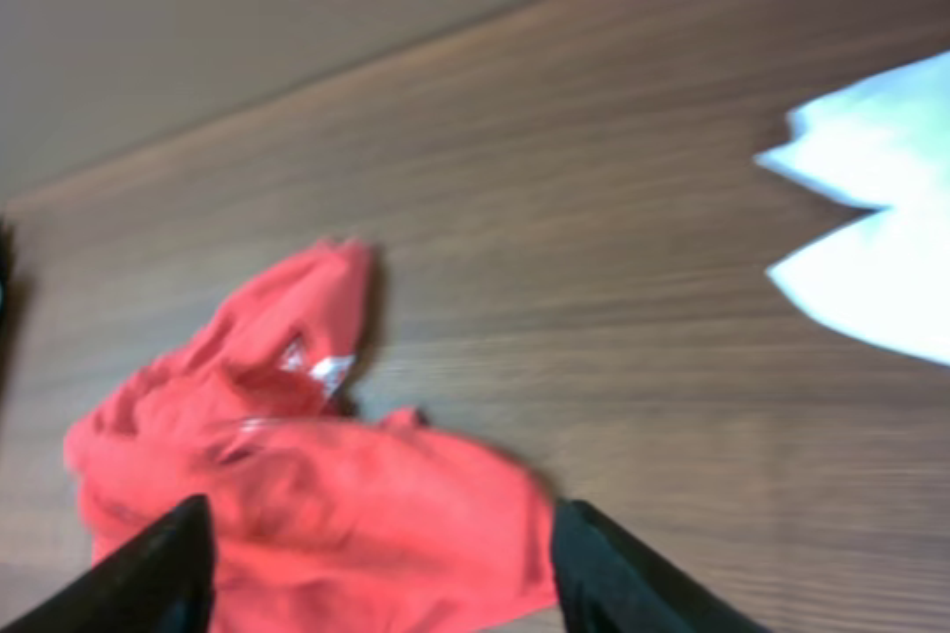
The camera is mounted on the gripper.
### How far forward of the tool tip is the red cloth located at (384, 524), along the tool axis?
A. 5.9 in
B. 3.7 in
A. 5.9 in

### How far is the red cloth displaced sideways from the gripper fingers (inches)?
0.3 in left

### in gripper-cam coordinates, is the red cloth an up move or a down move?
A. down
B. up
A. down

